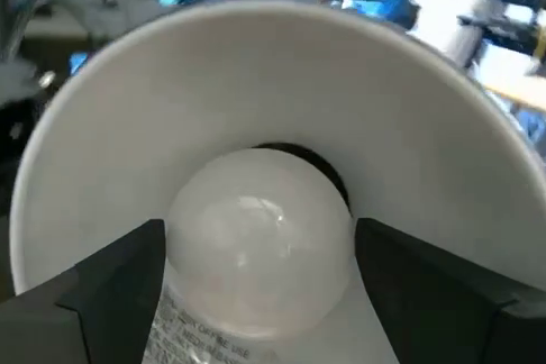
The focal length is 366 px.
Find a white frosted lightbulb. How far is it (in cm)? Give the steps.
Position in the image: (255, 232)
Edge pixels: (260, 148), (260, 337)
Apparent size = 337 - 148 = 189 px
Physical size ≈ 5.6 cm
Depth = focal length × physical size / apparent size = 366 × 5.6 / 189 = 10.8 cm
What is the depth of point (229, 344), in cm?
11.6
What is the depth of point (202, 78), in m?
0.10
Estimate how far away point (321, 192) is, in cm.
10.7
